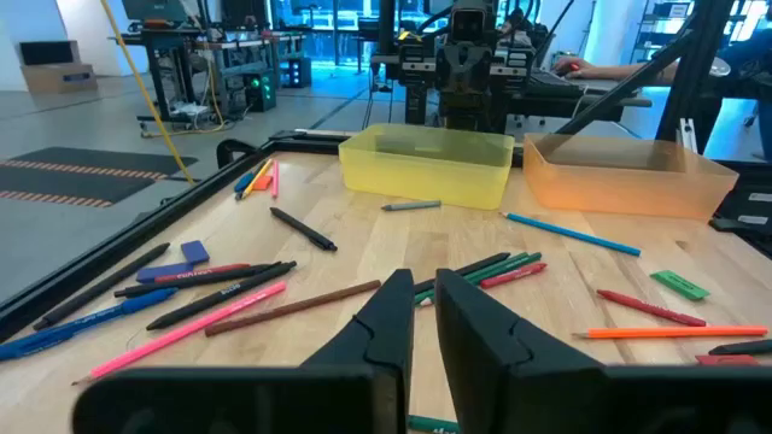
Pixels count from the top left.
Operator: Holding the gripper still, which way must the blue eraser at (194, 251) be shifted, left or right as the camera sees it, to end up at the gripper?
Robot: right
Operator: Panning which way, left or right, would be sensible if you want the blue eraser centred in the shot?
Robot: left
